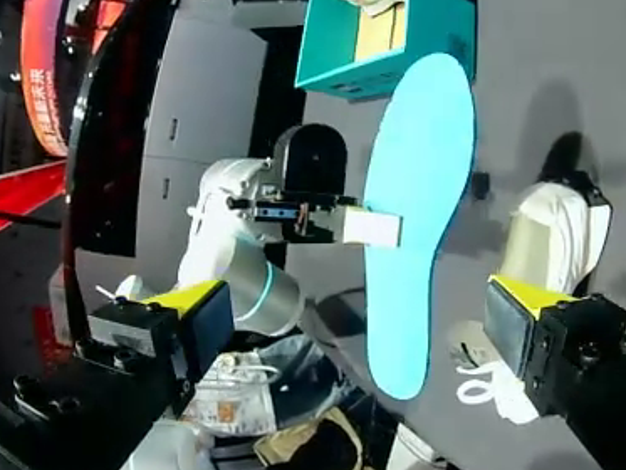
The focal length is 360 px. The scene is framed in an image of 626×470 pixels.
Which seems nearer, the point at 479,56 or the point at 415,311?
the point at 415,311

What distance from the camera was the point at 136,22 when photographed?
201.1 cm

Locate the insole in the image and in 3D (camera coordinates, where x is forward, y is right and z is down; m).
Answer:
(418,225), at (0.229, 0.070, -0.005)

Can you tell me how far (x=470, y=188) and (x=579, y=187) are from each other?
0.173 m

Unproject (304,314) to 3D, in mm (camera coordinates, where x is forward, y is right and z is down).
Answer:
(986, -27, 225)

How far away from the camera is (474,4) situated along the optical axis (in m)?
0.414

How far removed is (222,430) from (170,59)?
7.552 ft

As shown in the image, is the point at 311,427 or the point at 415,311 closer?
the point at 415,311

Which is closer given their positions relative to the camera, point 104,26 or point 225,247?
point 225,247

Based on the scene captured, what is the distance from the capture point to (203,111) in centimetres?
239.6

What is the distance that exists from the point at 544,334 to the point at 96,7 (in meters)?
6.891

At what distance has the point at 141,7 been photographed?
6.518 feet

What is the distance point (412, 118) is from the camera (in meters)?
0.232

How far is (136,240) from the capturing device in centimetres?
243.7

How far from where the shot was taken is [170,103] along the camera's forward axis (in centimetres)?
227.8

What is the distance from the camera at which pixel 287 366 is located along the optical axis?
145.4 centimetres

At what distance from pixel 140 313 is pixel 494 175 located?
18.14 inches

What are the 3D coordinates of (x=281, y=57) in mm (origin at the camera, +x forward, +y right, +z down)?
(2500, -275, -1346)
